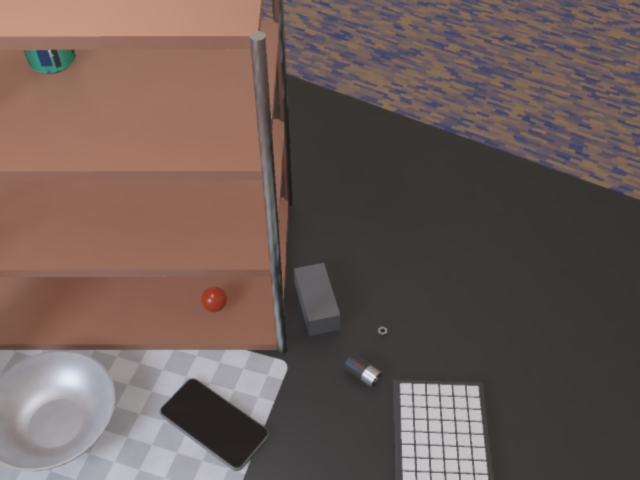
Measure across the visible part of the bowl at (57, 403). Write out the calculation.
Actual span: about 16.6 cm
Edges: (57, 350), (57, 466)
Span in pixels = 466 - 350 = 116 px
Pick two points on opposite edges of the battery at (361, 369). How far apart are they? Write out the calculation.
Actual span: about 5.4 cm
Edges: (347, 359), (377, 380)
Span in pixels = sqrt((377 - 347)^2 + (380 - 359)^2) = 37 px
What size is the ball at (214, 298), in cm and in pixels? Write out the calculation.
Actual span: about 3.8 cm
Edges: (214, 286), (214, 311)
Span in pixels = 311 - 286 = 25 px
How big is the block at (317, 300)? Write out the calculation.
Actual span: about 10.9 cm
Edges: (308, 266), (326, 331)
Span in pixels = sqrt((326 - 308)^2 + (331 - 266)^2) = 67 px
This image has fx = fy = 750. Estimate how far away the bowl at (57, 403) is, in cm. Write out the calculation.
Depth = focal length * actual span / span in pixels = 750 * 16.6 / 116 = 107.3 cm
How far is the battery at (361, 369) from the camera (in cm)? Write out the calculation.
Depth = focal length * actual span / span in pixels = 750 * 5.4 / 37 = 109.5 cm
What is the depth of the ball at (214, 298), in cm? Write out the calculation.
Depth = focal length * actual span / span in pixels = 750 * 3.8 / 25 = 114.0 cm
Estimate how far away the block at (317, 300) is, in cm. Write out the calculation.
Depth = focal length * actual span / span in pixels = 750 * 10.9 / 67 = 122.0 cm
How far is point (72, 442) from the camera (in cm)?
103.0
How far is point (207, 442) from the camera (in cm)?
102.5
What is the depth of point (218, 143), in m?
0.886
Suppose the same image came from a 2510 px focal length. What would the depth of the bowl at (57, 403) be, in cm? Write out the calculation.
Depth = focal length * actual span / span in pixels = 2510 * 16.6 / 116 = 359.2 cm
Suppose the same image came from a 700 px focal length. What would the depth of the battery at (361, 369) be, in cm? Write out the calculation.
Depth = focal length * actual span / span in pixels = 700 * 5.4 / 37 = 102.2 cm
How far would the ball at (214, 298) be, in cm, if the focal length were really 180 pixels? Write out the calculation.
Depth = focal length * actual span / span in pixels = 180 * 3.8 / 25 = 27.4 cm
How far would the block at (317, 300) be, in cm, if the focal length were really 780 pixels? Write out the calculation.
Depth = focal length * actual span / span in pixels = 780 * 10.9 / 67 = 126.9 cm
